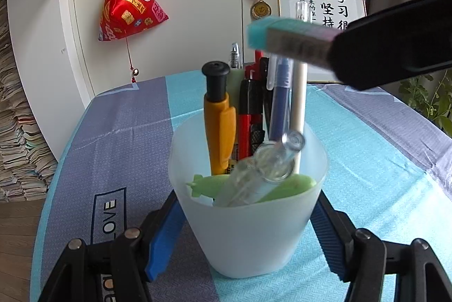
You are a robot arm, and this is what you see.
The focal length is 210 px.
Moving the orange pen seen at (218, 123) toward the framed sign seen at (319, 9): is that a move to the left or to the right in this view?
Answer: right
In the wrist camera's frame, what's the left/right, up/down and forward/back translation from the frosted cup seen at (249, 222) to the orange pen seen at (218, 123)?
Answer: 11 mm to the left, then 38 mm up, then 2 mm back
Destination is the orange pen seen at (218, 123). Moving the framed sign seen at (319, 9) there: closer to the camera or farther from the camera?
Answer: closer
